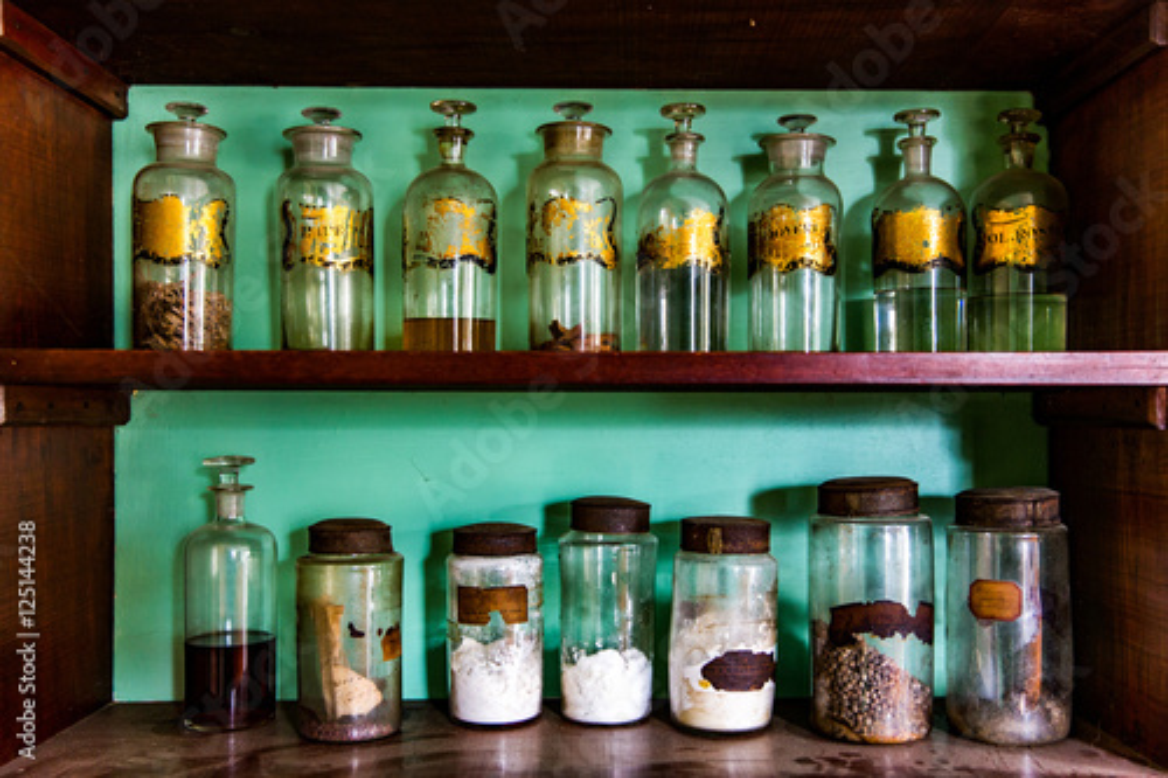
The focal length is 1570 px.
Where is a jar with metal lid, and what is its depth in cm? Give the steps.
Pixel: (872, 613)
Edges: (870, 477), (874, 741)
Span in the image = sqrt((874 - 870)^2 + (741 - 477)^2) = 264 px
True span ≈ 21.2 cm
Distance = focal length * true span / span in the image = 1570 * 21.2 / 264 = 126.1 cm
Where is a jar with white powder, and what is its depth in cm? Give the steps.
Pixel: (608, 610)
Edges: (606, 723), (610, 498)
Span in the image = sqrt((610 - 606)^2 + (723 - 498)^2) = 225 px
True span ≈ 18.9 cm
Distance = focal length * true span / span in the image = 1570 * 18.9 / 225 = 131.9 cm
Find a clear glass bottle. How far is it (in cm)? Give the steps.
Pixel: (230, 613)
Edges: (227, 727), (230, 456)
Span in the image = sqrt((230 - 227)^2 + (727 - 456)^2) = 271 px
True span ≈ 22.9 cm
Distance = focal length * true span / span in the image = 1570 * 22.9 / 271 = 132.7 cm
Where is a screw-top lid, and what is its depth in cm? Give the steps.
Pixel: (1007, 508)
Edges: (958, 508), (1057, 508)
Span in the image = 1057 - 958 = 99 px
True span ≈ 7.9 cm
Distance = focal length * true span / span in the image = 1570 * 7.9 / 99 = 125.3 cm
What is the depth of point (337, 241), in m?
1.286
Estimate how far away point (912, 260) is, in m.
1.302
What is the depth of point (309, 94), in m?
1.397
